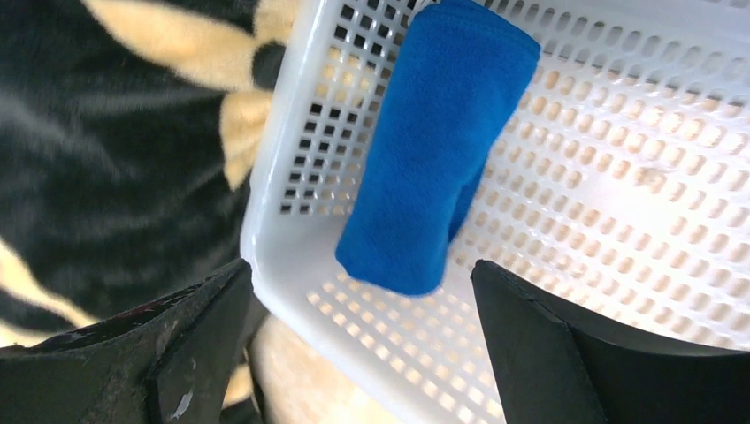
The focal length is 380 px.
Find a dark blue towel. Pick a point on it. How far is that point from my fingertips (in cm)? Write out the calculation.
Where the fingertips would meet: pixel (365, 267), depth ~ 14.9 cm
Dark blue towel: pixel (467, 61), depth ~ 19.0 cm
Forward = object depth - fingertip depth = 19.0 - 14.9 = 4.1 cm
Right of the fingertips ~ 5.0 cm
Down from the fingertips ~ -9.7 cm
Straight-line distance = sqrt(forward**2 + right**2 + down**2) = sqrt(4.1**2 + 5.0**2 + (-9.7)**2) = 11.7 cm
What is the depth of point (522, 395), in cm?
10.3
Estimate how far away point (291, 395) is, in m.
0.385
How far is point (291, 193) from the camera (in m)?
0.226
